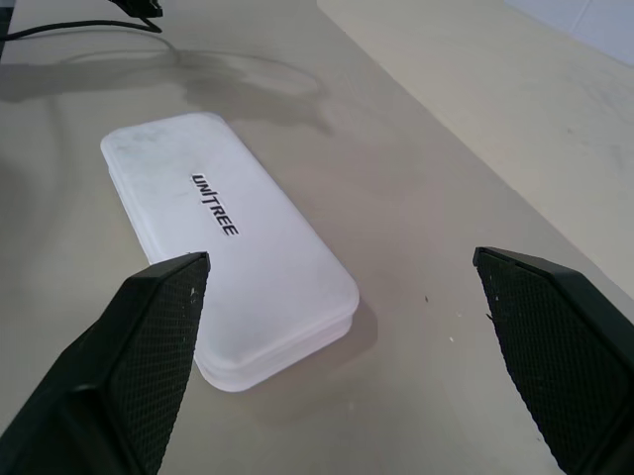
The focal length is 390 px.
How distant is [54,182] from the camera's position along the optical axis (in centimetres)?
26.5

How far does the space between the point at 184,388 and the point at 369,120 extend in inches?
12.42

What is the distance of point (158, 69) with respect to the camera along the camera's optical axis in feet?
1.205

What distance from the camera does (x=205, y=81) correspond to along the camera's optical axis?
1.187ft

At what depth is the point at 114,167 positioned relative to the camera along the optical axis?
249 millimetres

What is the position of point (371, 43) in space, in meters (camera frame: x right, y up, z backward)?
(0.072, 0.234, -0.470)

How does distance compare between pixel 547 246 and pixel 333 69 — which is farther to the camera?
pixel 333 69

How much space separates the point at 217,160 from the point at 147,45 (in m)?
0.220

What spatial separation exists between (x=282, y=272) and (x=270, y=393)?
0.198 feet

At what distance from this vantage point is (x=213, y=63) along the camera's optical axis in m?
0.386

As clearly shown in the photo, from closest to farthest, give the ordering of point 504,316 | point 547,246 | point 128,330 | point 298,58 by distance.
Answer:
point 128,330, point 504,316, point 547,246, point 298,58

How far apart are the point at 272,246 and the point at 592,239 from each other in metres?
0.239

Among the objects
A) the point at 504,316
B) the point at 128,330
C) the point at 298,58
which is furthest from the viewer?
the point at 298,58

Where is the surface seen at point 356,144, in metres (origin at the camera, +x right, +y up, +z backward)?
(0.036, 0.076, -0.323)

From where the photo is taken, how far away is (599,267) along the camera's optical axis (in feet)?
0.877

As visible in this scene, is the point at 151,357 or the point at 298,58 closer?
the point at 151,357

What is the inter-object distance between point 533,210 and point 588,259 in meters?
0.053

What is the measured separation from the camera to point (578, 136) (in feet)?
1.270

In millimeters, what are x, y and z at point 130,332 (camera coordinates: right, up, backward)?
(-29, -15, -62)

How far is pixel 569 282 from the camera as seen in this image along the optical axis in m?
0.071

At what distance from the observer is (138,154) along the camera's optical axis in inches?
10.15

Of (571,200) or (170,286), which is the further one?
(571,200)

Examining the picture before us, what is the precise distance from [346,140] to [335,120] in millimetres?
30
